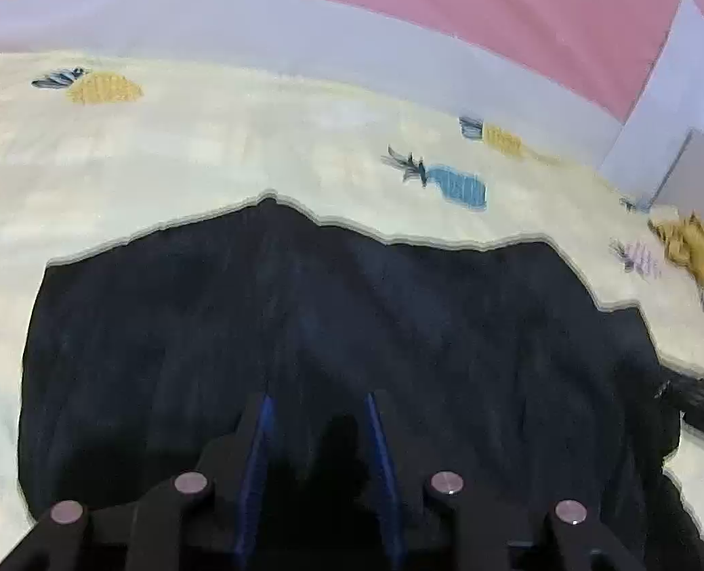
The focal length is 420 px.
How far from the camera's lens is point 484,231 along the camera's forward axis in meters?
0.52

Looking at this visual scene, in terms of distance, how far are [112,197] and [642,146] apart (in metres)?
1.20

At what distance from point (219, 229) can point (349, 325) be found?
0.10 meters

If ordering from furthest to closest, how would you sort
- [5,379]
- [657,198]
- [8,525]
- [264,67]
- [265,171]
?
[657,198], [264,67], [265,171], [5,379], [8,525]

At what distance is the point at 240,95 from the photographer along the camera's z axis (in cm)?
55.7

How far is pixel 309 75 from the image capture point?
2.150 feet

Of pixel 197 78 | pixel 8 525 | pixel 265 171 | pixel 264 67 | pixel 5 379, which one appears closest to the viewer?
pixel 8 525

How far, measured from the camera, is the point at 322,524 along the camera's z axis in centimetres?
13.2

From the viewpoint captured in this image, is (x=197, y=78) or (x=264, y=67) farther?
(x=264, y=67)

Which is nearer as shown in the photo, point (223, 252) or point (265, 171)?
point (223, 252)

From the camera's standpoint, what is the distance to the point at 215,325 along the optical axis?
0.18m

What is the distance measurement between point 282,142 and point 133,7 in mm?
361

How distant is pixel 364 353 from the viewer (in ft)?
0.61

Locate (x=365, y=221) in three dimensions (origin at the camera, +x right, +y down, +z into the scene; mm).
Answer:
(15, -67, 437)

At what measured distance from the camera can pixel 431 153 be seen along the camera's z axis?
634 mm

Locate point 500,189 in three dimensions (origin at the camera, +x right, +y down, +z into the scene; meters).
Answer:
(0.241, -0.154, 0.637)

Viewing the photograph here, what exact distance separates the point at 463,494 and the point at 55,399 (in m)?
0.17

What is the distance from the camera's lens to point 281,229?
23.2cm

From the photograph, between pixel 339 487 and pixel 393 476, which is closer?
pixel 393 476

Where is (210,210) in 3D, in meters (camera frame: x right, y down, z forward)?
(-0.130, -0.070, 0.367)

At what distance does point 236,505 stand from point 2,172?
1.434 feet

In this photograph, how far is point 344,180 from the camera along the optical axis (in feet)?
1.61

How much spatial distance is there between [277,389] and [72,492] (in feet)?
0.32
